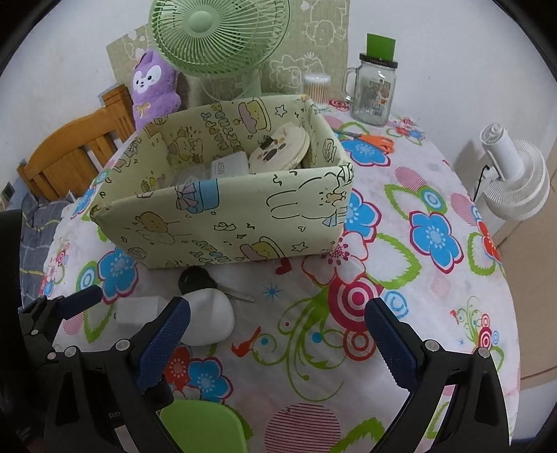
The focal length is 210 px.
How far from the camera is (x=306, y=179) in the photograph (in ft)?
0.387

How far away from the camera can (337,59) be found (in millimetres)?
345

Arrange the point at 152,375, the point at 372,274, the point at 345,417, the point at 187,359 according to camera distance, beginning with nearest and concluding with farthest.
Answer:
the point at 152,375 → the point at 345,417 → the point at 187,359 → the point at 372,274

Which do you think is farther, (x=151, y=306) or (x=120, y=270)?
(x=120, y=270)

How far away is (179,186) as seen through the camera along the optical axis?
0.116 metres

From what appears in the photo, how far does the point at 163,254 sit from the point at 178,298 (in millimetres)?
85

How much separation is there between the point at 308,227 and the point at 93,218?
164 mm

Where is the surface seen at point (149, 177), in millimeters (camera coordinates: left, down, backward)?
(141, -68, -200)

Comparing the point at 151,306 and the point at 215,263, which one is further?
the point at 215,263

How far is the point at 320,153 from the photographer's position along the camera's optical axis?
0.538ft

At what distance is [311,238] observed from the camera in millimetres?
166

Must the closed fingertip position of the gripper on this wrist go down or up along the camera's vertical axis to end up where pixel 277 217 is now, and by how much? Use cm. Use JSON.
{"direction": "up", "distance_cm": 5.0}

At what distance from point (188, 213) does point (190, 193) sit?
0.65 inches

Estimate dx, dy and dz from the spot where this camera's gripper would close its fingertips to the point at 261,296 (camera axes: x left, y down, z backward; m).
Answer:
(0.014, 0.013, -0.050)

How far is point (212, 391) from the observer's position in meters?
0.134

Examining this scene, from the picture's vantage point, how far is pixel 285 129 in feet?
0.714

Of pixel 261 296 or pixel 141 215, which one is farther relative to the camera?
pixel 261 296

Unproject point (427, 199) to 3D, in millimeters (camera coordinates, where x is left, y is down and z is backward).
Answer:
(-201, -53, -232)

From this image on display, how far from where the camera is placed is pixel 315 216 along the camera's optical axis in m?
0.147

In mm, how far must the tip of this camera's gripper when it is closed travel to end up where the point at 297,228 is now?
52

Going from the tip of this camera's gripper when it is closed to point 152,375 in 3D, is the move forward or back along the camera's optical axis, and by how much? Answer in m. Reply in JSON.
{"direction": "back", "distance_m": 0.066}

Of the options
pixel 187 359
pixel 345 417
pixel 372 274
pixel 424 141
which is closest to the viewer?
pixel 345 417

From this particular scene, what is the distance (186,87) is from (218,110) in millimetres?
341

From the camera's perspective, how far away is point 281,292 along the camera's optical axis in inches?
7.09

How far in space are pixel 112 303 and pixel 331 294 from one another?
0.750 feet

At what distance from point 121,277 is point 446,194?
442mm

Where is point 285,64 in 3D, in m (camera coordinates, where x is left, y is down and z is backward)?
(-0.020, -0.395, -0.367)
